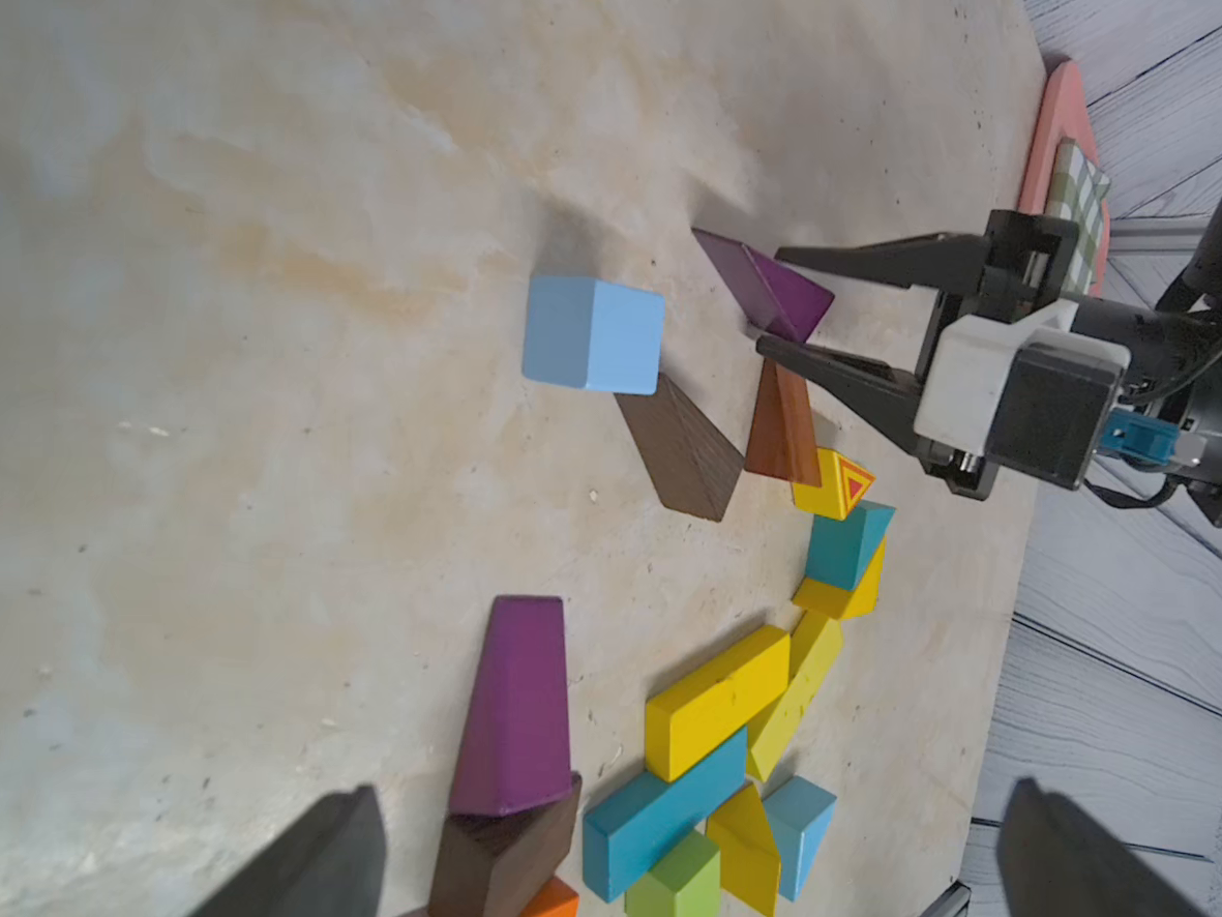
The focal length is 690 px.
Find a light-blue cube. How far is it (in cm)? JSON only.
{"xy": [590, 320], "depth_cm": 19.8}
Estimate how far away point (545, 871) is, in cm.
23.6
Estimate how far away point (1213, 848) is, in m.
0.69
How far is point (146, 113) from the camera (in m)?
0.14
